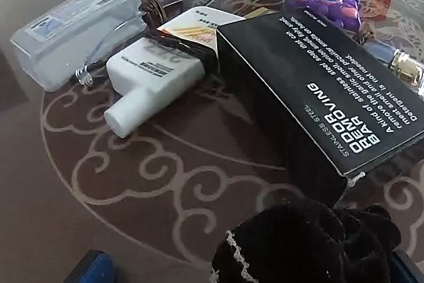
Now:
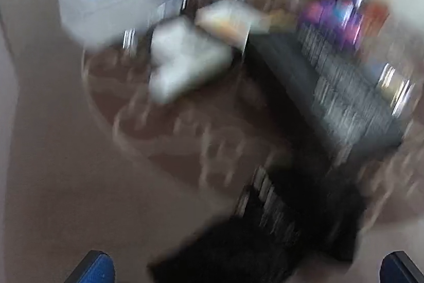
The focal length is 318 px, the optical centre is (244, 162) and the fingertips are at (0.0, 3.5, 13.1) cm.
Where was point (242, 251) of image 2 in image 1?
out of view
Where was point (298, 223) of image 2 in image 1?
out of view
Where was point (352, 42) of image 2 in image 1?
[350, 26]
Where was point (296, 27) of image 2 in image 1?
[276, 21]
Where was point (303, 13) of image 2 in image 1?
[287, 2]
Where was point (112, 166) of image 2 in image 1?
[73, 225]
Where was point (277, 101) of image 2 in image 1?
[266, 114]
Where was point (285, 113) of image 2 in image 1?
[277, 126]
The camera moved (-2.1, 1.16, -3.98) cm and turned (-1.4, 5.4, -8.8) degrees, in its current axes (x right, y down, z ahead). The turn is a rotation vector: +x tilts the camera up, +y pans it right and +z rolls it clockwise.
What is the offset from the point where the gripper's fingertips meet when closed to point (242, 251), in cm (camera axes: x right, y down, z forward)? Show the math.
In image 1: out of view, so can't triangulate
Depth by eye ≈ 11.2 cm
Right of the camera = (x − centre x) × depth / focal length = (242 − 244) × 11.2 / 318 = -0.1 cm
Down from the camera = (y − centre y) × depth / focal length = (251 − 162) × 11.2 / 318 = 3.1 cm
Offset = (right, down, depth) − fingertips = (-0.1, 3.1, 11.2) − (0.0, 3.5, 13.1) = (-0.1, -0.4, -1.9) cm
Between the fingers? yes
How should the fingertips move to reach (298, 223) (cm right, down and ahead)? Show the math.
In image 1: out of view, so can't triangulate
Depth by eye ≈ 12.4 cm
Right of the camera = (x − centre x) × depth / focal length = (298 − 244) × 12.4 / 318 = 2.1 cm
Down from the camera = (y − centre y) × depth / focal length = (223 − 162) × 12.4 / 318 = 2.4 cm
Offset = (right, down, depth) − fingertips = (2.1, 2.4, 12.4) − (0.0, 3.5, 13.1) = (2.1, -1.1, -0.7) cm
Between the fingers? maybe
